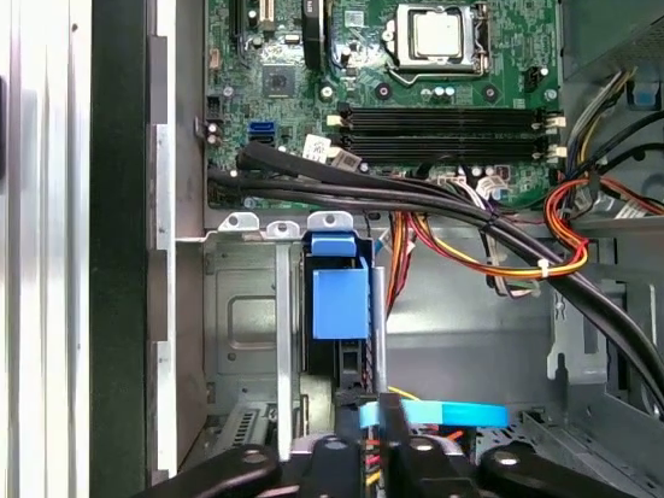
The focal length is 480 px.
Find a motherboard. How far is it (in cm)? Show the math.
Location: (371, 50)
Edges: (207, 67), (557, 67)
Apparent span = 557 − 207 = 350 px
Real span ≈ 24.2 cm
Depth = focal length × real span ÷ apparent span = 480 × 24.2 ÷ 350 = 33.2 cm
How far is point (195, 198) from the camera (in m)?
0.30
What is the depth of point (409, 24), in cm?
32.4
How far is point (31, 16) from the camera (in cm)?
33.1
